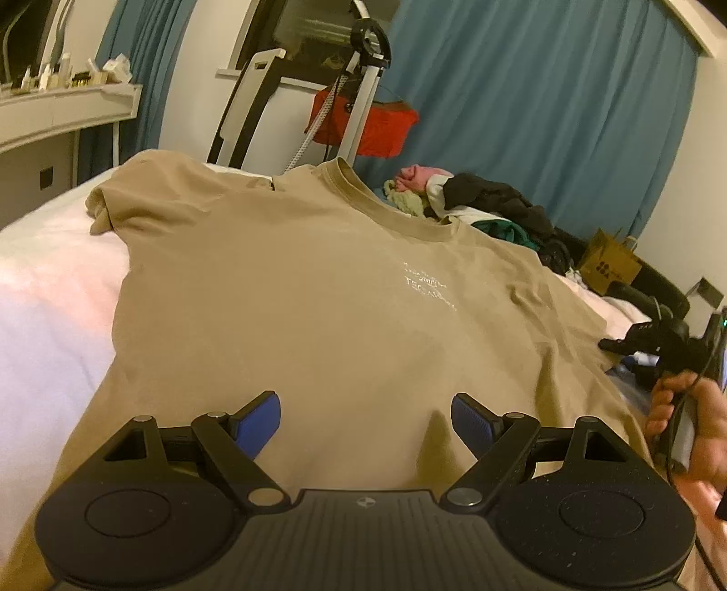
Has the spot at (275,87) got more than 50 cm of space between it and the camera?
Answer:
yep
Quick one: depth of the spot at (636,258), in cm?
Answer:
about 127.5 cm
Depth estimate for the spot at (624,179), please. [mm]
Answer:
about 1285 mm
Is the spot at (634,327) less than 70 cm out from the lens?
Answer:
yep
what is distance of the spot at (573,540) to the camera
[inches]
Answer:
about 1.7 in
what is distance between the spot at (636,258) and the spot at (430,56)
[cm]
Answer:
about 134.4 cm
